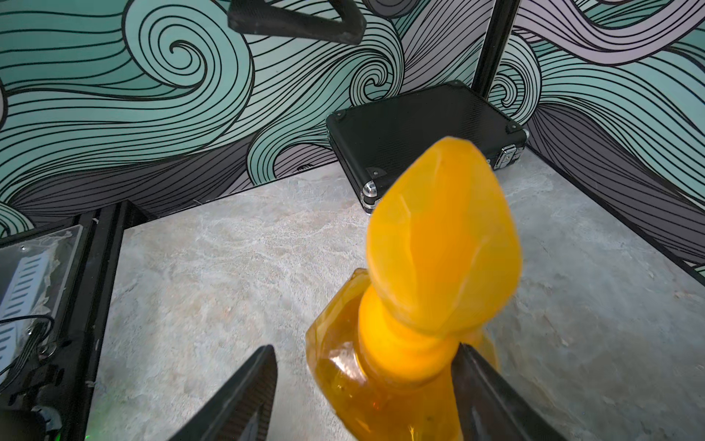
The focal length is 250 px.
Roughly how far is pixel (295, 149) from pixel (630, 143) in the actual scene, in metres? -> Just about 0.537 m.
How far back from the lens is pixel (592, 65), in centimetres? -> Close to 37.8 cm.
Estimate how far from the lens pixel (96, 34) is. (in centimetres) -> 29.0 cm.
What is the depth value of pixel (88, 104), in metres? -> Roughly 0.328 m.
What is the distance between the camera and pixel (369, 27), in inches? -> Estimated at 15.4 in.
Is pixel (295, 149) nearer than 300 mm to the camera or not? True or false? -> false
